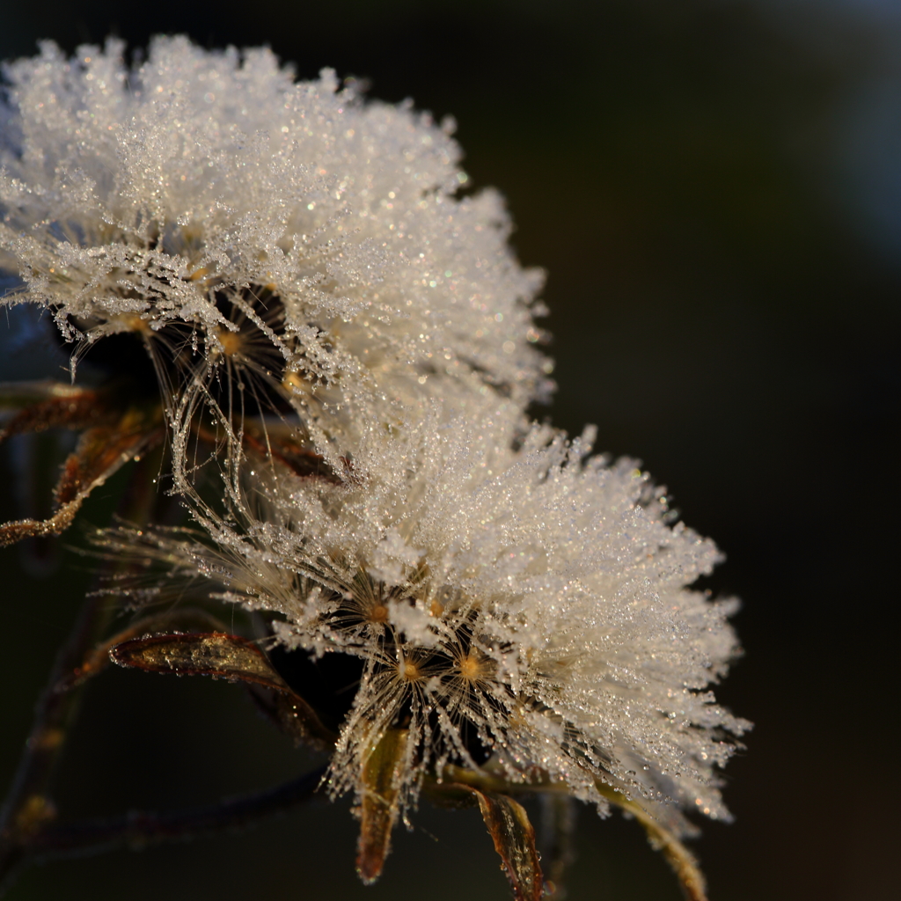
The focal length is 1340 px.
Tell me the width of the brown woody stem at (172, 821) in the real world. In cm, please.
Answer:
0.1 cm
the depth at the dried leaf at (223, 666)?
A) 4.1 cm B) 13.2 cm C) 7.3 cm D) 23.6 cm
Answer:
A
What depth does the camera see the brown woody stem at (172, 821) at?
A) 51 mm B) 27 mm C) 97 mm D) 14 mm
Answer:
A
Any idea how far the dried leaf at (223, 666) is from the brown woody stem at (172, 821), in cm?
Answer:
1.2 cm
